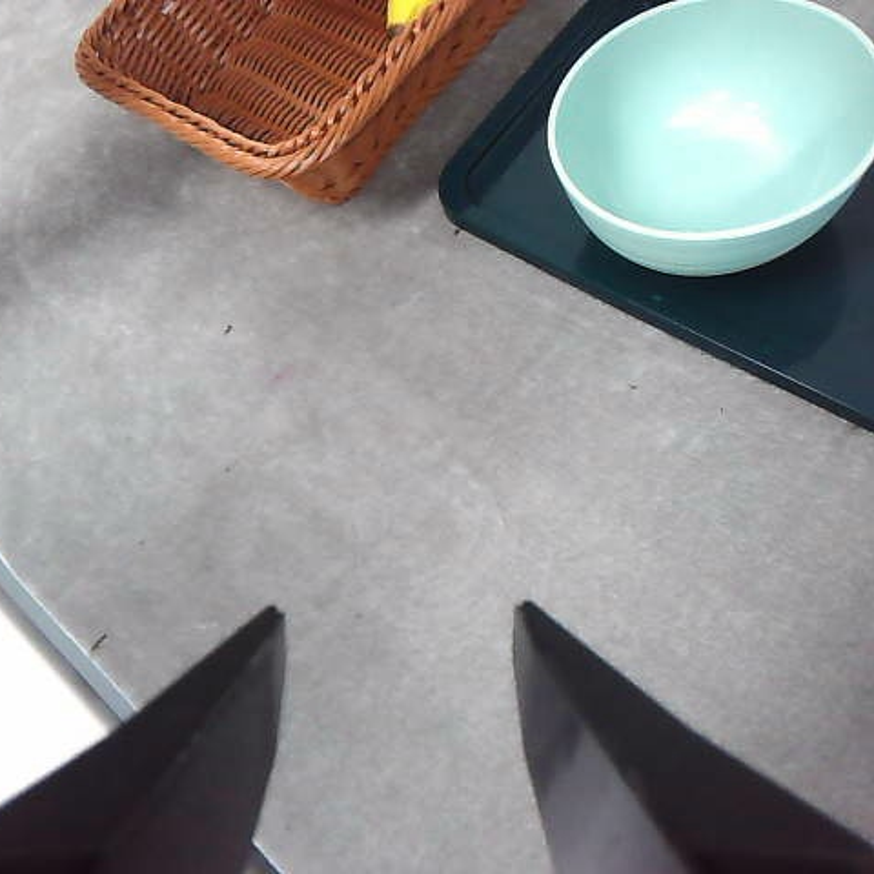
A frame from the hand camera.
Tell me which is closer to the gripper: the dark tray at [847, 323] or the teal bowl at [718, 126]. dark tray
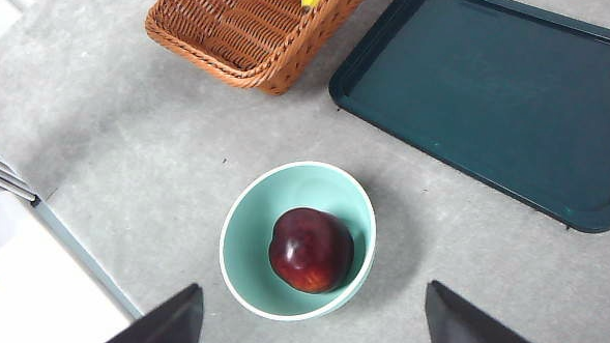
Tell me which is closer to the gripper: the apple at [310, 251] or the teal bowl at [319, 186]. apple
